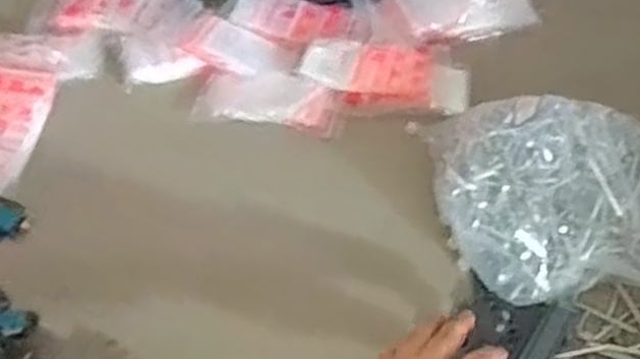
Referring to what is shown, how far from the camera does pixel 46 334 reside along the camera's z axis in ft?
2.20

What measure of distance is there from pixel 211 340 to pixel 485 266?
22.4 cm

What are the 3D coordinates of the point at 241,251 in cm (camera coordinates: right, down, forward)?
(-6.5, 6.2, 70.9)

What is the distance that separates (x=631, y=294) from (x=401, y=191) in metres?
0.22

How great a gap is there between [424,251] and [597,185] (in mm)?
156

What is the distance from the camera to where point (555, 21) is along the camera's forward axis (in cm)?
82.6

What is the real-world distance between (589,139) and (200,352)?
1.156 feet

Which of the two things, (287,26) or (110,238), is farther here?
(287,26)

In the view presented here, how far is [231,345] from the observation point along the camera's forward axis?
65.4cm

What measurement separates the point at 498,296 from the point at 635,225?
0.13 meters

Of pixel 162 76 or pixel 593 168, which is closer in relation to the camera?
pixel 593 168

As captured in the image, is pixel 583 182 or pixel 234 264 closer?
pixel 583 182

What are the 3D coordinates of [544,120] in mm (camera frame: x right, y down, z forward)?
(182, -48, 642)

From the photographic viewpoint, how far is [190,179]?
758mm

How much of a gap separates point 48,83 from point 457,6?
0.40 metres

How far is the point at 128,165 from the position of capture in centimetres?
77.0

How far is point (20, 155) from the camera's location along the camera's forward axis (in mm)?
783

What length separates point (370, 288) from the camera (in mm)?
670

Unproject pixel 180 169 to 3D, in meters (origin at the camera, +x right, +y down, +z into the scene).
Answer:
(-0.124, -0.009, 0.764)

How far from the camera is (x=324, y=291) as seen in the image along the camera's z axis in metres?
0.68

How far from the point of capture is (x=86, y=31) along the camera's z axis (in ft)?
2.81

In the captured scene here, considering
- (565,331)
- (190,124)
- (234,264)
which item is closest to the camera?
(565,331)

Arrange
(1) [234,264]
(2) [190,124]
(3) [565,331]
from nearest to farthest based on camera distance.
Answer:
1. (3) [565,331]
2. (1) [234,264]
3. (2) [190,124]
